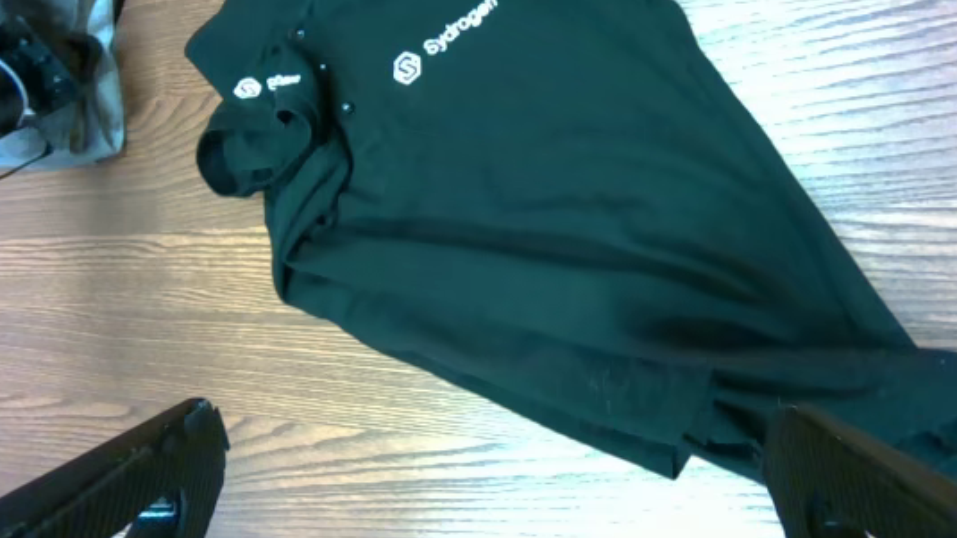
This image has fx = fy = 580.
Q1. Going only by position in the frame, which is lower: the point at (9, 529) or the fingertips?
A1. the point at (9, 529)

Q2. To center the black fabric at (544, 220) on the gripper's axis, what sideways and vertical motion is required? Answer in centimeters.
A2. 3.3 cm to the right; 9.8 cm down

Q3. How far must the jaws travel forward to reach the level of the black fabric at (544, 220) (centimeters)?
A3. 29.7 cm

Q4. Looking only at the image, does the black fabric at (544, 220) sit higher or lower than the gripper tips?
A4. higher

